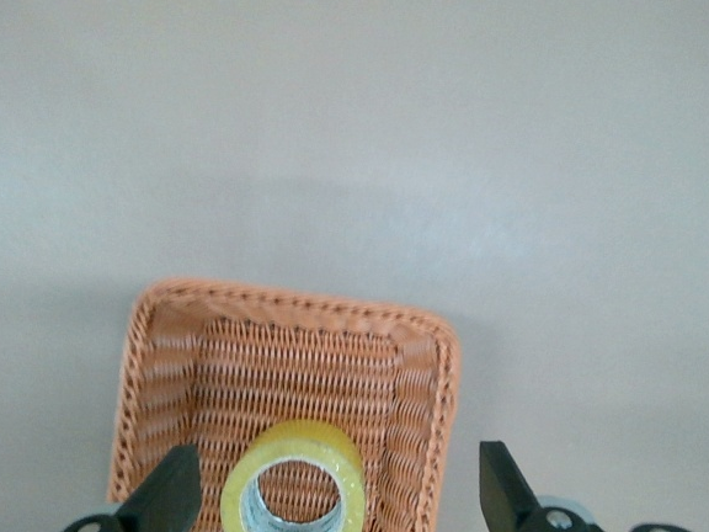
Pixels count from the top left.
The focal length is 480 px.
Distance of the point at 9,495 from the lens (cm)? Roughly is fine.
roughly 40 cm
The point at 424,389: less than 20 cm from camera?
no
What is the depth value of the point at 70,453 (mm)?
roughly 403 mm
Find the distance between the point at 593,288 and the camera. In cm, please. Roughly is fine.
roughly 40 cm
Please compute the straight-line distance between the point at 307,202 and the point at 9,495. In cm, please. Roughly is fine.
roughly 35 cm
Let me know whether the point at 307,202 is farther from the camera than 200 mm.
yes
